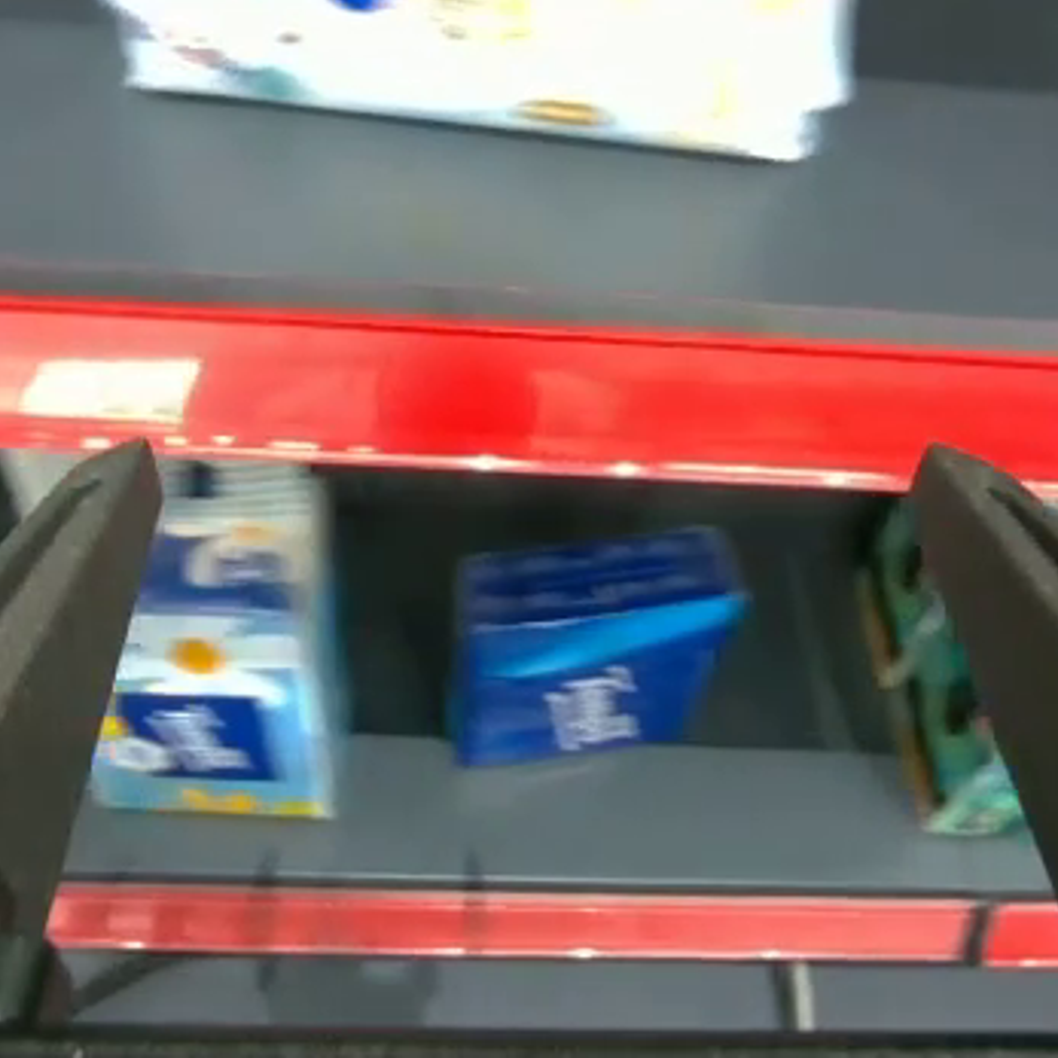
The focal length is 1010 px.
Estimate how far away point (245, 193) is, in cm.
28.8
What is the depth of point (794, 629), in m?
0.696
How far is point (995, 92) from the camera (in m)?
0.358
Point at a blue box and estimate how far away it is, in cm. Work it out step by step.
Location: (596, 647)
Endpoints: (455, 664), (733, 629)
Span in the image = √((733 − 455)² + (664 − 629)²) = 280 px
Real span ≈ 15.3 cm
Distance from the camera = focal length × real span / span in the image = 1010 × 15.3 / 280 = 55.2 cm
